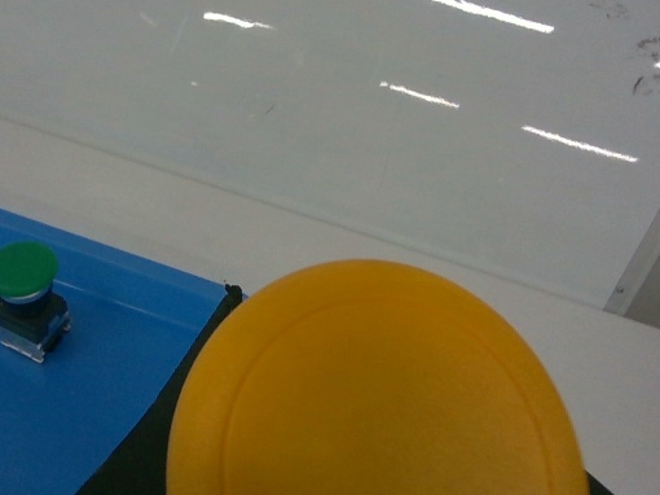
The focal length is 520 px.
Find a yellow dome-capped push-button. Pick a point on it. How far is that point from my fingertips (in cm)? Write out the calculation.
Where the fingertips would meet: pixel (312, 313), depth ≈ 10.1 cm
Yellow dome-capped push-button: pixel (378, 386), depth ≈ 6.7 cm
Forward = object depth − fingertip depth = 6.7 − 10.1 = -3.4 cm
Right of the fingertips ≈ 0.6 cm
Down from the fingertips ≈ 0.2 cm
Total distance = √(forward² + right² + down²) = √((-3.4)² + 0.6² + 0.2²) = 3.5 cm
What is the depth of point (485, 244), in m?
0.48
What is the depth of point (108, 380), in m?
0.33
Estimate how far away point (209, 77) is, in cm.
47.2
